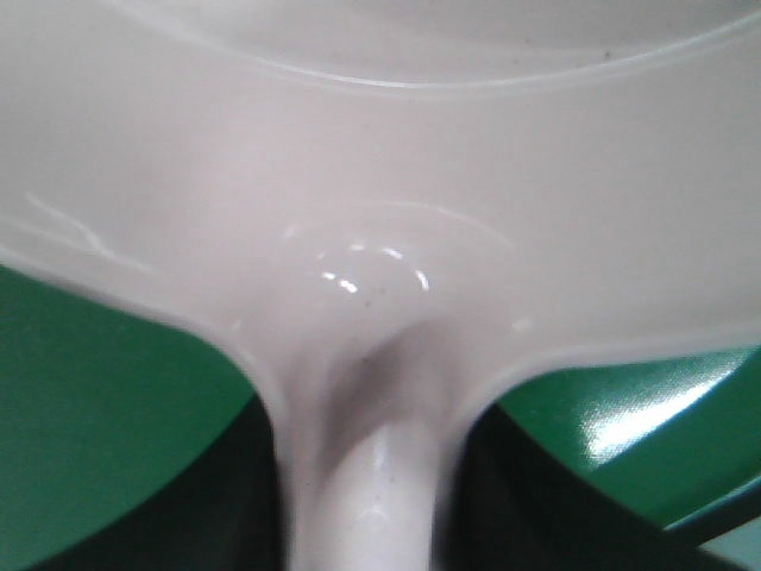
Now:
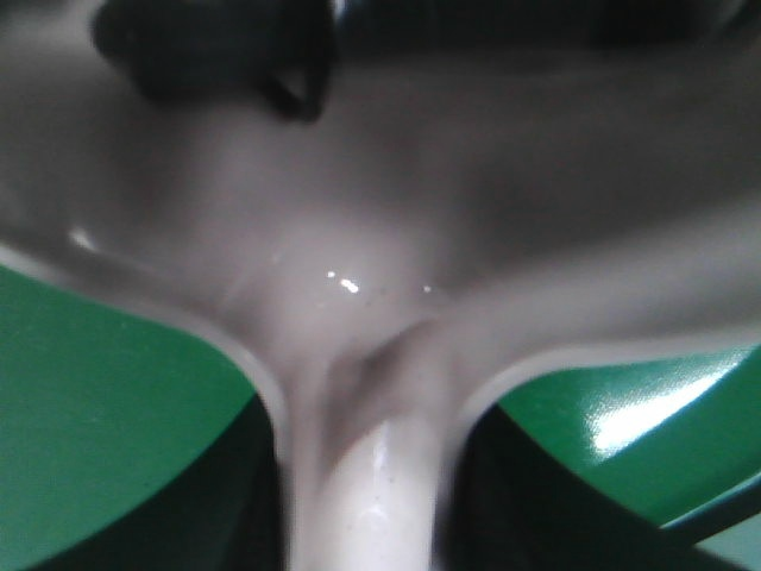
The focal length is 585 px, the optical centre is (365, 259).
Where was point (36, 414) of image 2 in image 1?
[32, 415]
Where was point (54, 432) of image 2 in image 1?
[50, 432]
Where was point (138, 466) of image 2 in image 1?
[135, 467]
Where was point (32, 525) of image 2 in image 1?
[27, 525]
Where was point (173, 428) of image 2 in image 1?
[171, 429]
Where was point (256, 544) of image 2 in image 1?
on the gripper
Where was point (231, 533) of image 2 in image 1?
on the gripper
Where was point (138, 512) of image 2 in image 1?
on the gripper
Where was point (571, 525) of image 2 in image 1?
on the gripper
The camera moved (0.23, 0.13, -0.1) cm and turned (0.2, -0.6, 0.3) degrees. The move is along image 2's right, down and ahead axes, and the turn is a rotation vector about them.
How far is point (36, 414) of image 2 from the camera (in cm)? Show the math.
Match in image 1: (32, 415)
Lens distortion: small
Without the rotation = (32, 415) rotated by (-0.2, 0.6, -0.3) degrees = (41, 418)
Disparity in x = 41 − 36 = 5 px, too small to triangulate
Depth by eye ≈ 23.3 cm
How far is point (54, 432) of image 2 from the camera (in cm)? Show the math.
Match in image 1: (50, 432)
Lens distortion: small
Without the rotation = (50, 432) rotated by (-0.2, 0.6, -0.3) degrees = (58, 435)
Disparity in x = 58 − 54 = 4 px, too small to triangulate
Depth by eye ≈ 23.9 cm
